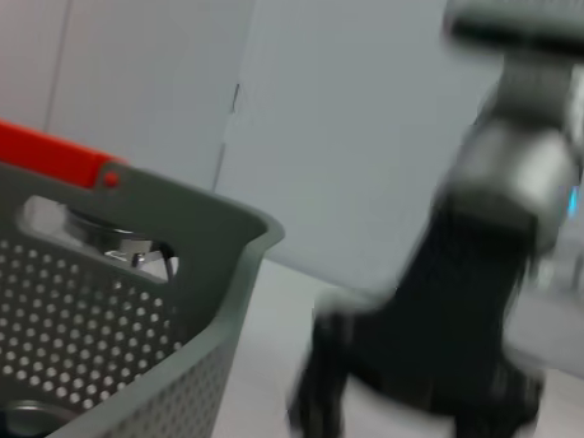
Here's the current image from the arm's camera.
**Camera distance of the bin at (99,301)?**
48.6 cm

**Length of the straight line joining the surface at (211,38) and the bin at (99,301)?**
49.9 cm

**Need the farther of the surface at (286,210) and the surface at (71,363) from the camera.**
The surface at (286,210)

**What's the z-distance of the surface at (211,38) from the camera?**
90.9 cm

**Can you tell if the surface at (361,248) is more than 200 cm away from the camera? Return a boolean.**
False

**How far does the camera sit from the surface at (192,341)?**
34.1 cm

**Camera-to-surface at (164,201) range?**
46.2 cm

